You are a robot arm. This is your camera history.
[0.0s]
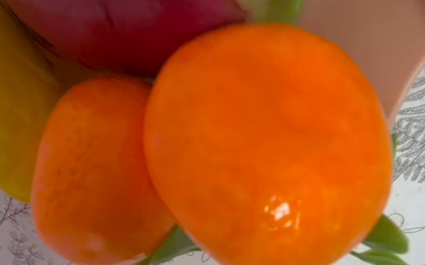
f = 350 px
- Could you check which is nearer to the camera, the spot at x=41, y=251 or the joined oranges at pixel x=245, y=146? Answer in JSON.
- {"result": "joined oranges at pixel x=245, y=146"}
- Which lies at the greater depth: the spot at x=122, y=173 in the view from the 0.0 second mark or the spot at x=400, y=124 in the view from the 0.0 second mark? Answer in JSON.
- {"result": "spot at x=400, y=124 in the view from the 0.0 second mark"}
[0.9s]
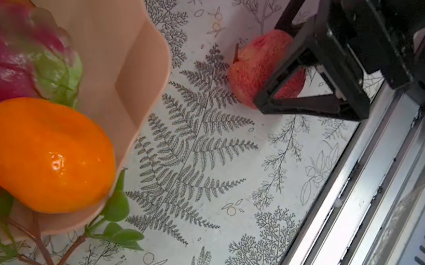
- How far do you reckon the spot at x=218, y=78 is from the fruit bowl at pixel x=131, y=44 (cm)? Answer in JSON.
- {"result_cm": 8.5}
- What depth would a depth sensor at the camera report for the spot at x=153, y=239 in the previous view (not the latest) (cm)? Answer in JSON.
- {"result_cm": 10.5}
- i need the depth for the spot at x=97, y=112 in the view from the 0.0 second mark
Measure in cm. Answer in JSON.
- {"result_cm": 10.1}
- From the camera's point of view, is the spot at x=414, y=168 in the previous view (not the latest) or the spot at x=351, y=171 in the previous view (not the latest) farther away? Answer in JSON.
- {"result": "spot at x=414, y=168 in the previous view (not the latest)"}
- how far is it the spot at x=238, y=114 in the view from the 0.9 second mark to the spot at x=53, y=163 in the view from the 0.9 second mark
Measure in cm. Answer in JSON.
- {"result_cm": 16.3}
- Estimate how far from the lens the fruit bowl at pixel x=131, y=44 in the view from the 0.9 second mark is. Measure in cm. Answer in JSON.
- {"result_cm": 24.4}
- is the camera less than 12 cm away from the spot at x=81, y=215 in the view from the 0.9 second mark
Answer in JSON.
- {"result": false}
